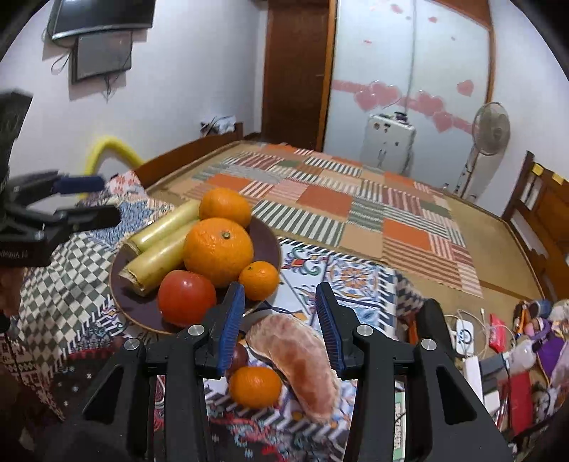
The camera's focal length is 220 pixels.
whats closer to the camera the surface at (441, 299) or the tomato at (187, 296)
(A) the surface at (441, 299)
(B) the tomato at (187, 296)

(B)

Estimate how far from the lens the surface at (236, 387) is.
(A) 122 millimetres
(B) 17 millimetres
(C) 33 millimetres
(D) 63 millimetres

(A)

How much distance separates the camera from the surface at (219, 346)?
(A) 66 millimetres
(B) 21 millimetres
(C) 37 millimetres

(A)

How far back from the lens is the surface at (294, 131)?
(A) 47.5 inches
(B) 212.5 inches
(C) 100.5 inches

(C)

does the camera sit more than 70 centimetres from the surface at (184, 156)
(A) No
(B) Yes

(B)

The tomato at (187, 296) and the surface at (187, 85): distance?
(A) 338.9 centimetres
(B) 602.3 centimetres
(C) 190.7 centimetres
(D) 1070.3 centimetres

(C)

